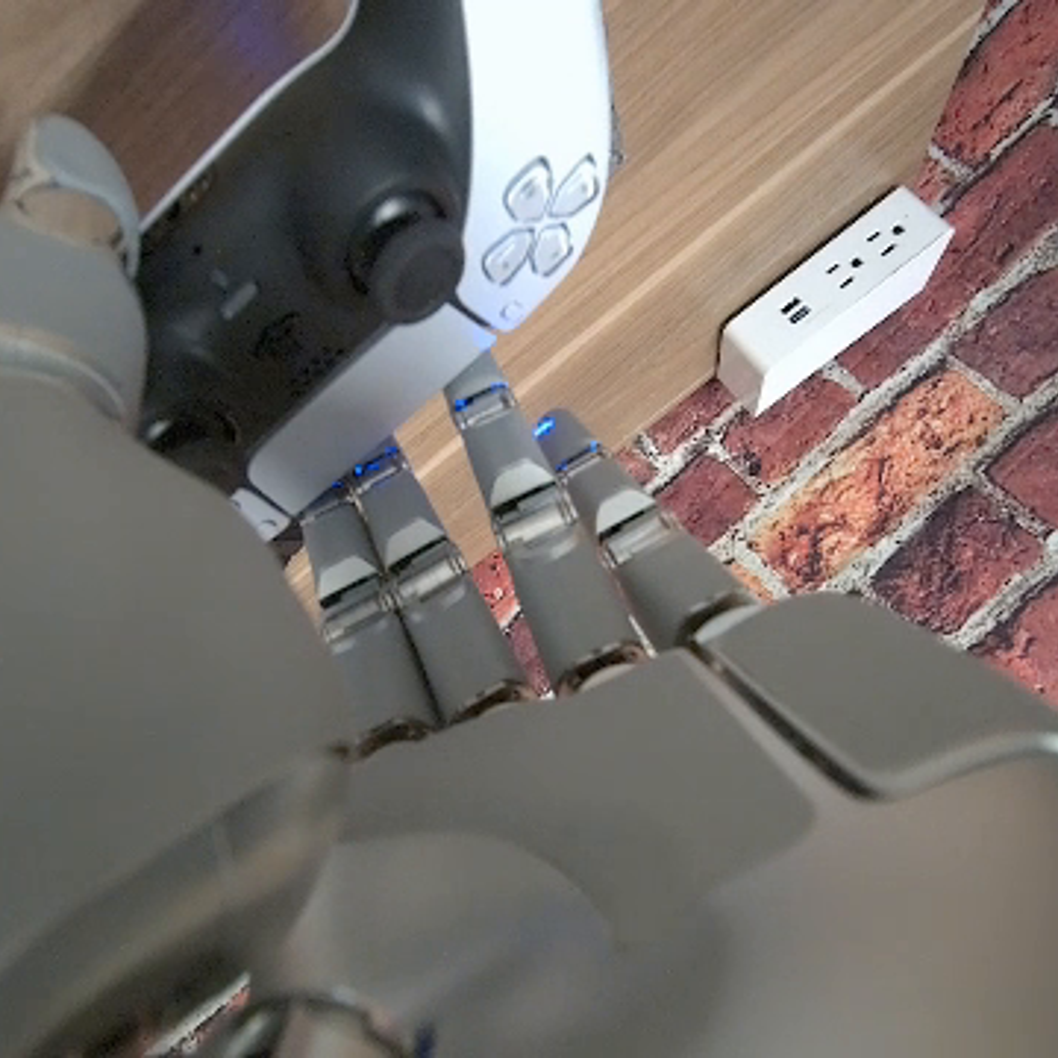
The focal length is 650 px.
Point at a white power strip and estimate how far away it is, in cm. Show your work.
Location: (868, 268)
Edge pixels: (802, 262), (861, 336)
Span in the image = sqrt((861 - 802)^2 + (336 - 262)^2) = 95 px
Physical span: about 6.5 cm
Depth = focal length * physical span / span in the image = 650 * 6.5 / 95 = 44.5 cm
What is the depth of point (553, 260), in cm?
11.7
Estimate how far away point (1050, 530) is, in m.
0.413
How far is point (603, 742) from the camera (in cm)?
6.5
